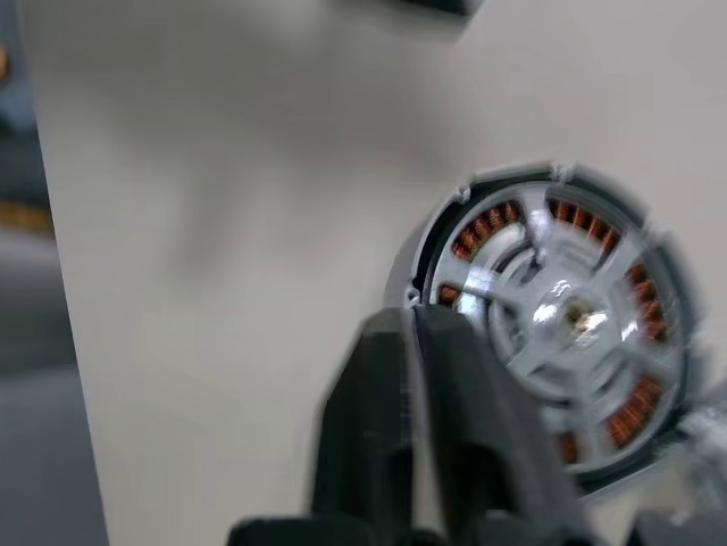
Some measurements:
> How much farther off is pixel (x=285, y=30) than pixel (x=592, y=511) (millimetres)? Number only.
23
> How much farther off is pixel (x=327, y=163) than pixel (x=588, y=477) (millimetres)? Number only.
38
> How much farther off is pixel (x=227, y=220) than pixel (x=317, y=469) (millimetres)? Number only.
81
> depth of pixel (x=243, y=271)
In millimetres, please. Number only.
141
> What's the 3D distance pixel (x=317, y=469) to pixel (x=592, y=511) (millimetres)? Number only.
113
